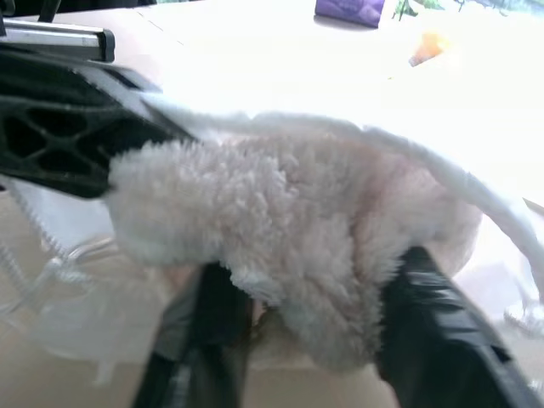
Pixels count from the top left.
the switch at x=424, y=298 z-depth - Switch not found
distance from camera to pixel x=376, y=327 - 6 cm
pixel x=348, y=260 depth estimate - 6 cm
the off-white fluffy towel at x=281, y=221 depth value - 6 cm
